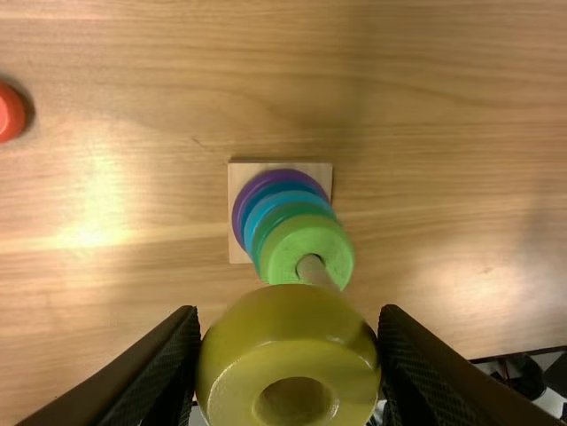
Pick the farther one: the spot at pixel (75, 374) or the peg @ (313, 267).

I think the spot at pixel (75, 374).

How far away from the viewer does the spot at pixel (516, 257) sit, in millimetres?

Depth: 369 mm.

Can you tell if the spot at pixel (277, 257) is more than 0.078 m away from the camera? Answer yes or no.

yes

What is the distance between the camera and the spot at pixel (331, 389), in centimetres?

That's 8.4 cm.

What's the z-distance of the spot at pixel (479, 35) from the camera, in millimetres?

Estimated at 290 mm.

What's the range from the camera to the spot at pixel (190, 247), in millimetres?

That's 299 mm.

